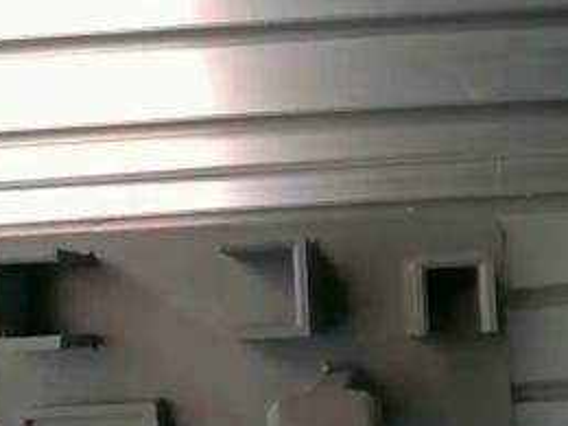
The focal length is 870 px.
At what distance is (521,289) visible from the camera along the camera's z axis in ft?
1.169

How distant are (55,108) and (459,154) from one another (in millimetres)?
174

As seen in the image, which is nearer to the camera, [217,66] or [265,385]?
[265,385]

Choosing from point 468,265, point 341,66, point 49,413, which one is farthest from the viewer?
point 341,66

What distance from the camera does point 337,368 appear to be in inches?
13.96

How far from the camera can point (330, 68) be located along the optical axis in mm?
375

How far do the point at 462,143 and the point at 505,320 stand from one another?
7.7 cm

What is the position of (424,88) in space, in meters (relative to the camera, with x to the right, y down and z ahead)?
(0.060, -0.053, 0.370)

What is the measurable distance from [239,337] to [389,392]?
0.229 ft

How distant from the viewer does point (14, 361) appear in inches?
14.50

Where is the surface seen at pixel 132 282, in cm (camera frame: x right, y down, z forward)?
(-6.3, 3.0, 36.7)

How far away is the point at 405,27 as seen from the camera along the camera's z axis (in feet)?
1.227

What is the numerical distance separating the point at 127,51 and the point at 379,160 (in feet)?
0.386

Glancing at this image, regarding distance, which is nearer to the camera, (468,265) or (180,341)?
(468,265)

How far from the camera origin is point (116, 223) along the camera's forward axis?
378 millimetres

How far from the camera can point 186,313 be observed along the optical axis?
363 mm

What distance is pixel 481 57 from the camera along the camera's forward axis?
14.53 inches

